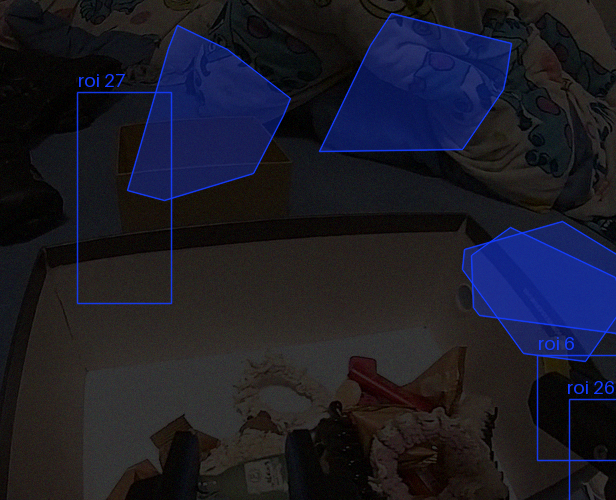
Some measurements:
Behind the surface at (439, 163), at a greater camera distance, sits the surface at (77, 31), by 335 mm.
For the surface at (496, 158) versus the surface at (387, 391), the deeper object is the surface at (496, 158).
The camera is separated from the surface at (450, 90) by 564 mm.
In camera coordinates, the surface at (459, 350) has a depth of 295 mm.
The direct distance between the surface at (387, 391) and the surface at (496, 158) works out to 470 mm.
